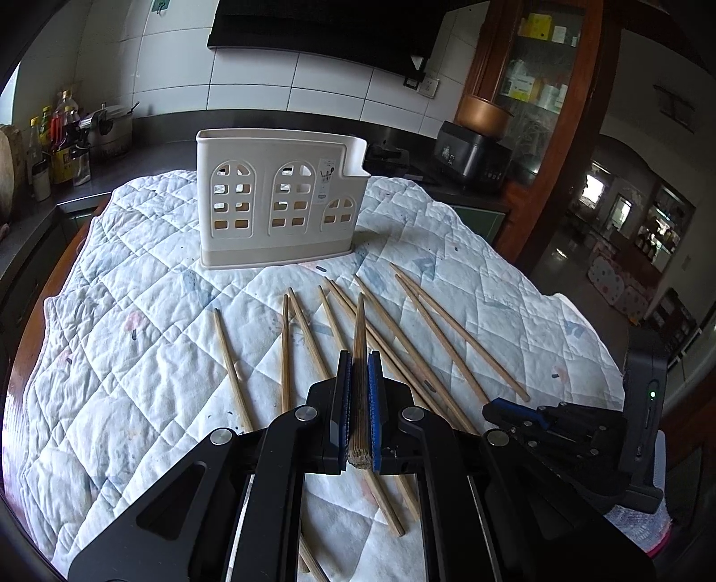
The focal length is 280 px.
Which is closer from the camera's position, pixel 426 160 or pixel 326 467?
pixel 326 467

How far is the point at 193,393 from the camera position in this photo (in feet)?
0.549

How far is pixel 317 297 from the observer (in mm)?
281

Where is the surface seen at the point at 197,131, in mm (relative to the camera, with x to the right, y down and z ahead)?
(-620, -599, 784)

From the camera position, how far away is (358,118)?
1.048 m

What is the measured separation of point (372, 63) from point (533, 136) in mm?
758

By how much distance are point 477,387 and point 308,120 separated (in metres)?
1.105

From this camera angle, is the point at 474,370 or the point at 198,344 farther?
the point at 474,370

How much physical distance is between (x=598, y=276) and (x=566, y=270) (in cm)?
67.3

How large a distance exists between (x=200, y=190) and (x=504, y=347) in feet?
1.200

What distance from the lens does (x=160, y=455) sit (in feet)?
0.400

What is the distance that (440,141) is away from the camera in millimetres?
992

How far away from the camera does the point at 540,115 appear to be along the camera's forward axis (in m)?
0.841

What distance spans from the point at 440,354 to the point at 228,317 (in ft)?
0.675

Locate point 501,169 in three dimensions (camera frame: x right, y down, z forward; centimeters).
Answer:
(56.2, -48.0, 93.2)

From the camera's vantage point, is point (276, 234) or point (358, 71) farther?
point (358, 71)

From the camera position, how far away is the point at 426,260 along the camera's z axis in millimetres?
395

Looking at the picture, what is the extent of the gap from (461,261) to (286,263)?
0.908ft

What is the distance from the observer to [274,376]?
0.200m

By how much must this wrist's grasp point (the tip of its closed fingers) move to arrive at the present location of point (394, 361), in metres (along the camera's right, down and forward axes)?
(0.029, 0.029, 0.106)

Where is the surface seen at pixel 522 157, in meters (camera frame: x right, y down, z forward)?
(0.734, -0.603, 1.001)

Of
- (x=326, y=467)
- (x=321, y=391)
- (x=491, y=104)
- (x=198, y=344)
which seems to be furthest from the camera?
(x=491, y=104)

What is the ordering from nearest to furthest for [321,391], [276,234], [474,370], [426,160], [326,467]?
[326,467], [321,391], [474,370], [276,234], [426,160]

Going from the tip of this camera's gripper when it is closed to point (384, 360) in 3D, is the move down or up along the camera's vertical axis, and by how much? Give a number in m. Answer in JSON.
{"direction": "down", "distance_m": 0.027}

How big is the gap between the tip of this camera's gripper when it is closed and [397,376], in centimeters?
10.7

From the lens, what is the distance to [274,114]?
2.901 ft

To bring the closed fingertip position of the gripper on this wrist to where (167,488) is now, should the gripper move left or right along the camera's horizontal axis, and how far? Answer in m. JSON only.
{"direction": "left", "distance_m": 0.046}
